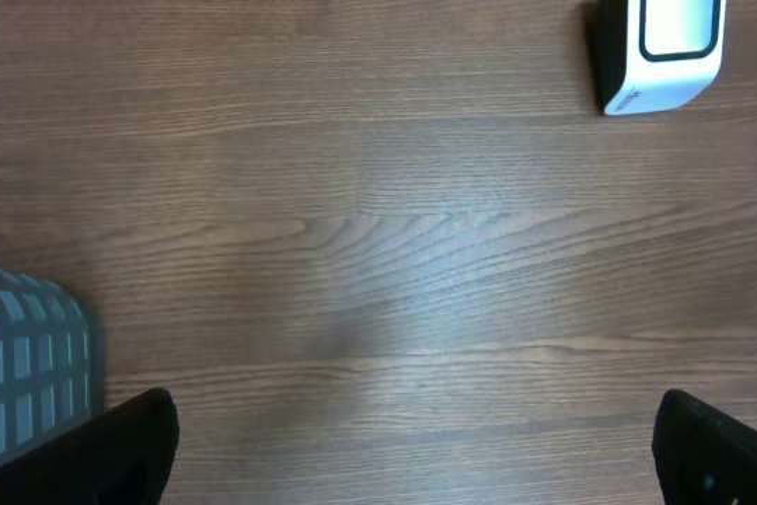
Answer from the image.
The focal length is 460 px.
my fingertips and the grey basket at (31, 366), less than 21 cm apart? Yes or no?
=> no
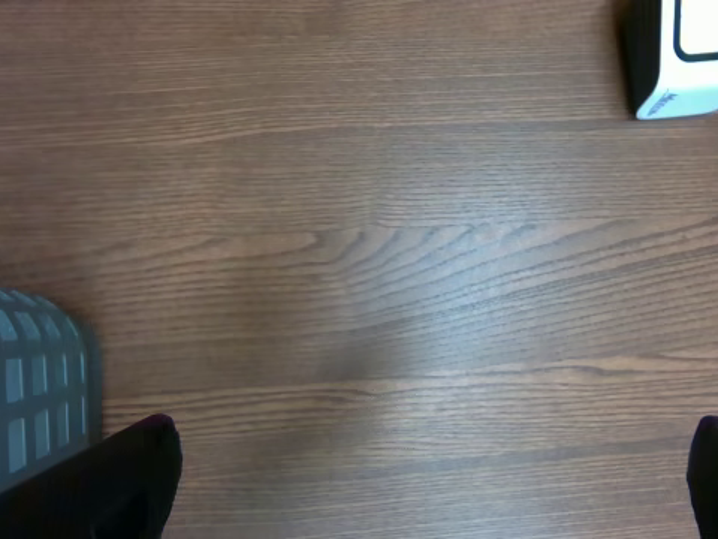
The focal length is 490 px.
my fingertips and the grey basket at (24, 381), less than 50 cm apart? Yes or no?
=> yes
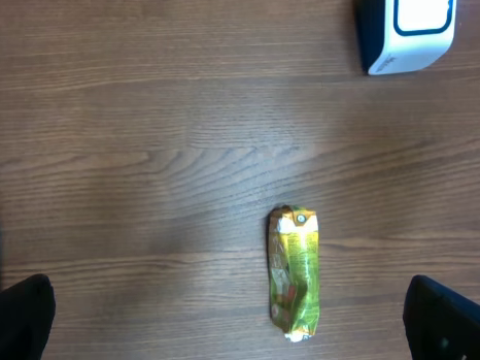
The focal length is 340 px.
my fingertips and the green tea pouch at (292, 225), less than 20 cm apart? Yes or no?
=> no
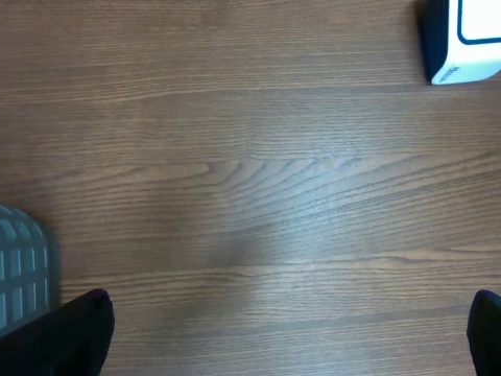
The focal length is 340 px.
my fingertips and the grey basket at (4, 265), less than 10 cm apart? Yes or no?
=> no
